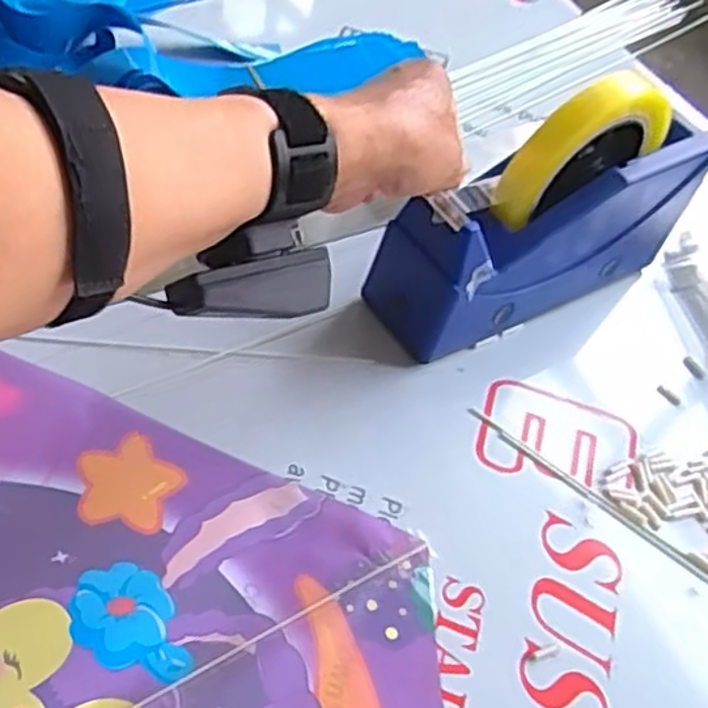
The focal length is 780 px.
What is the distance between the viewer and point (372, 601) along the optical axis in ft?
1.314

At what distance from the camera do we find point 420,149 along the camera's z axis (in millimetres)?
377

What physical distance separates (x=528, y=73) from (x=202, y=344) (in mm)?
411

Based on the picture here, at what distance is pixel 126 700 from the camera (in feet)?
1.117

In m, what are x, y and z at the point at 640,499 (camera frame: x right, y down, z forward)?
(0.162, 0.088, 0.483)

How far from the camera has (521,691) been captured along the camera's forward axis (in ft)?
1.289

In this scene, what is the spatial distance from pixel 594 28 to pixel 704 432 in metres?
0.436

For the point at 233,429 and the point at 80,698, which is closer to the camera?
the point at 80,698

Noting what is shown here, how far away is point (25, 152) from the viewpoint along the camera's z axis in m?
0.215

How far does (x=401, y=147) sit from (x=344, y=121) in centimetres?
3.3

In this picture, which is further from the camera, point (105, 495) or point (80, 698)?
point (105, 495)

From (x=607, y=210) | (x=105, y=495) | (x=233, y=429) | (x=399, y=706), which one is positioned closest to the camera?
(x=399, y=706)

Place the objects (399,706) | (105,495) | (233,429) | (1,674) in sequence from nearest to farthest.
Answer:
1. (1,674)
2. (399,706)
3. (105,495)
4. (233,429)

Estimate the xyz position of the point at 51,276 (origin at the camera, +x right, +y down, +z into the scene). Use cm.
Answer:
(-9.2, -2.3, 23.2)

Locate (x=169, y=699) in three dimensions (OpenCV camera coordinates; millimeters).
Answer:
(-87, 165, 345)

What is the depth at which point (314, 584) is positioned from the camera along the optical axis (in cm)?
40.2

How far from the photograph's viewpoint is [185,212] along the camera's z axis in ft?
0.905

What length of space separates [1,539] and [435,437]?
0.849 ft

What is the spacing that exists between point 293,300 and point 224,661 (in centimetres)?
17.8

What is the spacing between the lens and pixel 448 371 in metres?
0.519

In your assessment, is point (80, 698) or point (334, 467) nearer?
point (80, 698)

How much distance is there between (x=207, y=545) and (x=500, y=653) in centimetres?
16.2

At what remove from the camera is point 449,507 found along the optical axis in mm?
455
